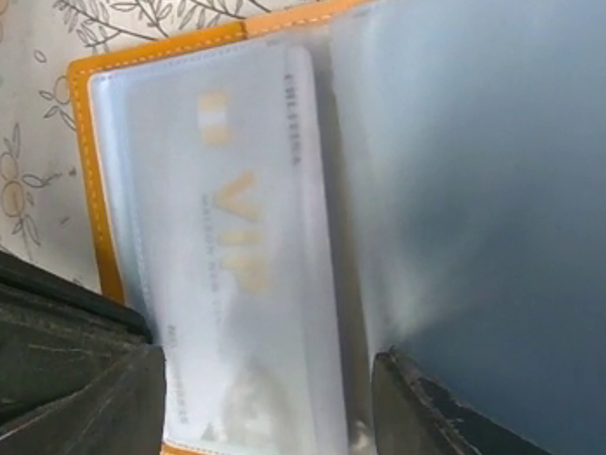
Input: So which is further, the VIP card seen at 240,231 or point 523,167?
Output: The VIP card seen at 240,231 is further away.
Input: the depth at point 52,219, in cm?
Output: Somewhere near 22 centimeters.
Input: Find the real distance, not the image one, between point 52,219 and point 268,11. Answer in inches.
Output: 4 inches
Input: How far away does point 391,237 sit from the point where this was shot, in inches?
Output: 6 inches from the camera.
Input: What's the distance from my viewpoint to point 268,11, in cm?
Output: It's about 17 centimeters away.
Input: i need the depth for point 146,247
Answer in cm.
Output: I'd estimate 18 centimeters.
